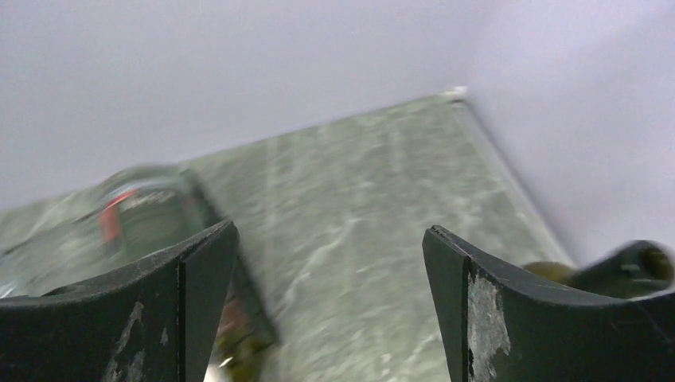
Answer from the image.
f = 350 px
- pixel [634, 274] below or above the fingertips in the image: below
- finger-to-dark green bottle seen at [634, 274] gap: 7.0 inches
